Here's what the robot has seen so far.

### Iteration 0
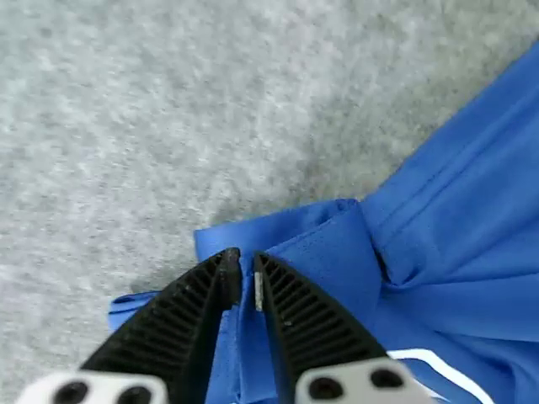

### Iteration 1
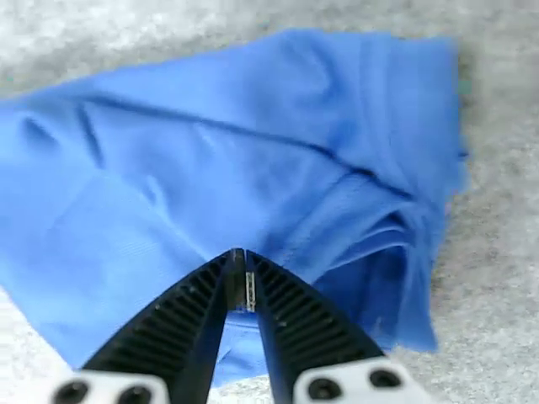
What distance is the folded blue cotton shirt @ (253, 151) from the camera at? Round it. ~15 centimeters.
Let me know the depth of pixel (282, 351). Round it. ~9 centimeters.
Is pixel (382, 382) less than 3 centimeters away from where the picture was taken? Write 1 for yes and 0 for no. 0
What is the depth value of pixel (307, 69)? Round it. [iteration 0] ~13 centimeters.
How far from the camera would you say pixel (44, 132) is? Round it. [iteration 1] ~15 centimeters.
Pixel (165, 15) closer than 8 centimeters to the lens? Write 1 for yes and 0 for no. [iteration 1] 0
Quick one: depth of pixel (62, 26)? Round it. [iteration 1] ~14 centimeters.
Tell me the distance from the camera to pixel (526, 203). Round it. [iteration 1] ~15 centimeters.
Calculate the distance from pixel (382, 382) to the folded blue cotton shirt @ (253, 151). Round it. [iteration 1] ~10 centimeters.
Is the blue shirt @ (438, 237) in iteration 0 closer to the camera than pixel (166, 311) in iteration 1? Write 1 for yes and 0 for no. 0
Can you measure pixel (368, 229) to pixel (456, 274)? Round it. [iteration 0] ~4 centimeters.
